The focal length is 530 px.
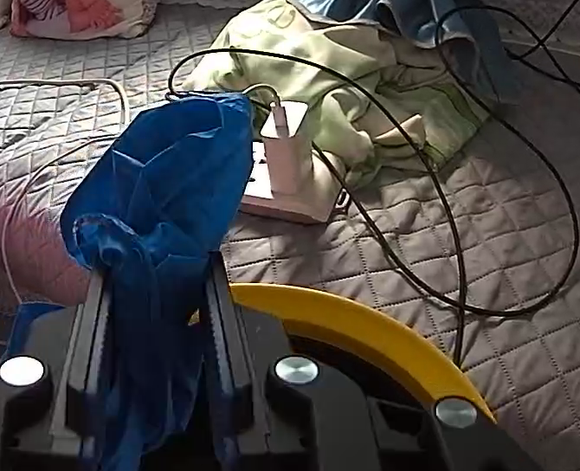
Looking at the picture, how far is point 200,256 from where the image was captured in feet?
0.373

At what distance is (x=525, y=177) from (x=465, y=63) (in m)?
0.129

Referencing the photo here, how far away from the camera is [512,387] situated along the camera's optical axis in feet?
1.088

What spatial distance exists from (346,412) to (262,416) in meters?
0.013

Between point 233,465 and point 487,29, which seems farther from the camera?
point 487,29

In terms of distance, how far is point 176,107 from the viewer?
0.128 metres

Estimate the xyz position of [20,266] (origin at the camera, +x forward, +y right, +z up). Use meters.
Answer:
(0.541, -0.296, -0.043)

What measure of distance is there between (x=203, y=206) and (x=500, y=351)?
0.302 m

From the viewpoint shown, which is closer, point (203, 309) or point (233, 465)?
point (233, 465)

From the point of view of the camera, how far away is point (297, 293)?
0.286 meters

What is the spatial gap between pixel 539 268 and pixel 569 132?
207 mm

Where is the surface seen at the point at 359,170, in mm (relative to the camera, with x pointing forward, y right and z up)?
(492, 65, 58)

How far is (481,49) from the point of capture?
1.692ft

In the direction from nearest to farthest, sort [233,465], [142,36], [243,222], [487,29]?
[233,465] < [243,222] < [487,29] < [142,36]

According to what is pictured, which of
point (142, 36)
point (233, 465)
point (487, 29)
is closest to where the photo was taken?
point (233, 465)

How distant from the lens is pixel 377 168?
0.504 m

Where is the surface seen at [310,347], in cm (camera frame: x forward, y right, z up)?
(29.2, 1.3, -6.2)

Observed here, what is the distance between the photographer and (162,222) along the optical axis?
116 millimetres

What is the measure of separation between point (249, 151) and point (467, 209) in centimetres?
37.1

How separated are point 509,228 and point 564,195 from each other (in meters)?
0.077

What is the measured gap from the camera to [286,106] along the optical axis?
44.0 cm

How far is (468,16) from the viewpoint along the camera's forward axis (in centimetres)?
52.9

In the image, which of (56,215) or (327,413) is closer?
(327,413)
